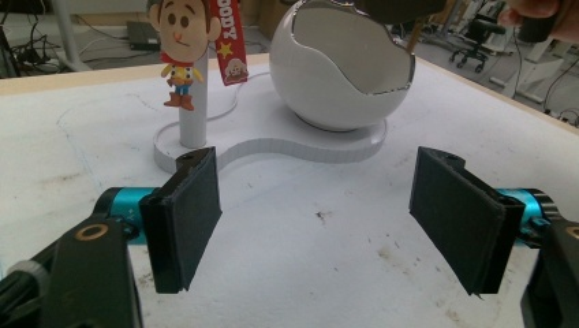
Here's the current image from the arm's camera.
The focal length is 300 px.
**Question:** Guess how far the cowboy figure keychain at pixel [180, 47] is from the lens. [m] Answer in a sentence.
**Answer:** The cowboy figure keychain at pixel [180, 47] appears at a camera distance of 0.152 meters.

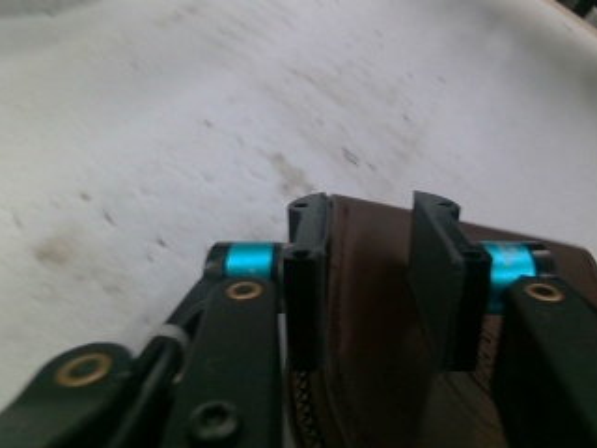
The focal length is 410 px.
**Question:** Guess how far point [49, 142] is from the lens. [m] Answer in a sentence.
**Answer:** Point [49, 142] appears at a camera distance of 0.128 meters.

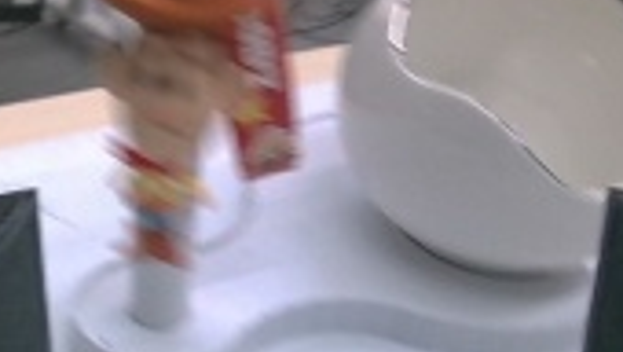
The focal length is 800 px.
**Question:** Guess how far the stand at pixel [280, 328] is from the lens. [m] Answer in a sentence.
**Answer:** The stand at pixel [280, 328] appears at a camera distance of 0.273 meters.

